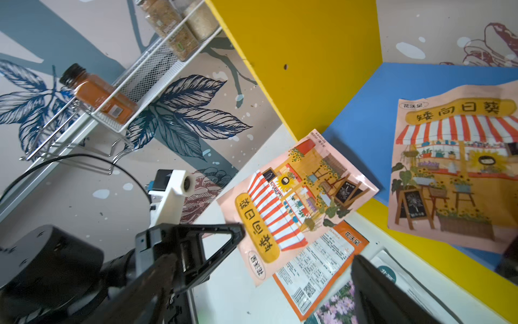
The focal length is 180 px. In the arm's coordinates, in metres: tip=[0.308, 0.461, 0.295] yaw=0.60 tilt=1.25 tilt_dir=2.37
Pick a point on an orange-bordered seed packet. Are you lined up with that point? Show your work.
Orange-bordered seed packet: pixel (322, 269)
Spot straight below the gripper: (324, 296)
Gap right in the image ≈ -0.032 m
Gap up in the image ≈ 0.056 m
Image right, in the arm's axes = (cos(yaw), sin(yaw)) = (cos(0.60), sin(0.60)) = (0.825, 0.565)
Image up, in the arm's axes = (-sin(yaw), cos(yaw)) = (-0.565, 0.825)
Move = gap right * image right + gap up * image up = -0.032 * (0.825, 0.565) + 0.056 * (-0.565, 0.825) = (-0.058, 0.028) m
Target = tip + move = (0.308, 0.461) + (-0.058, 0.028) = (0.250, 0.489) m
Length of the move = sqrt((-0.058)^2 + 0.028^2) = 0.064 m
Lined up (within 0.02 m)? 0.064 >= 0.02, so no
